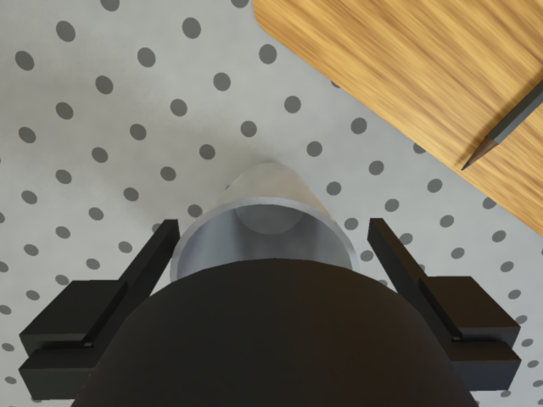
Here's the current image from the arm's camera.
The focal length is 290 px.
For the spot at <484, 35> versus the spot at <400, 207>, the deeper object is the spot at <400, 207>.
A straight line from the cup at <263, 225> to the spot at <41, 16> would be 17.9cm long.
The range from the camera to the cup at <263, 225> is 21.3cm.
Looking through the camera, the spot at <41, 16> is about 16.8cm away.
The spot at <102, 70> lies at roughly 17.9cm from the camera.
